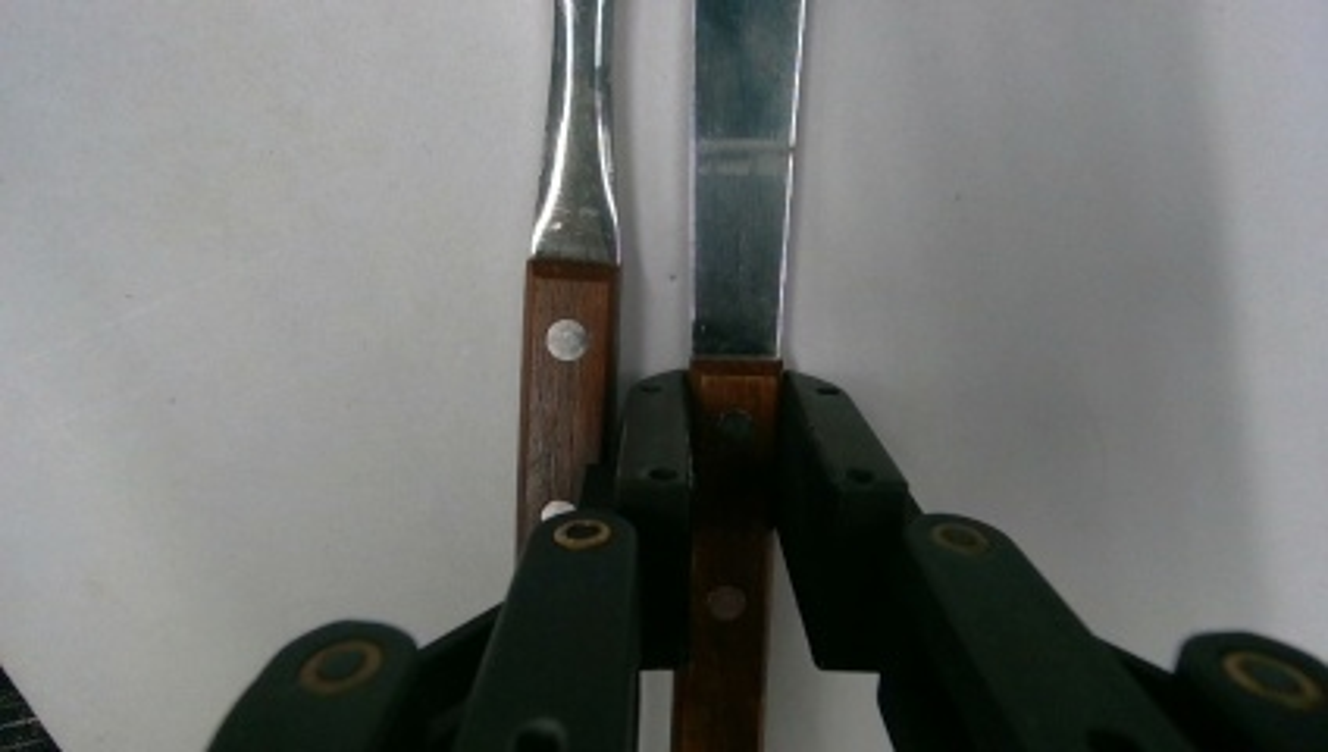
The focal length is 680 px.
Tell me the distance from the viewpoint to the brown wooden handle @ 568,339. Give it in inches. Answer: Around 3.7 inches.
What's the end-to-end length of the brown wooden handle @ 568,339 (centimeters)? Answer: Roughly 3.3 centimeters.
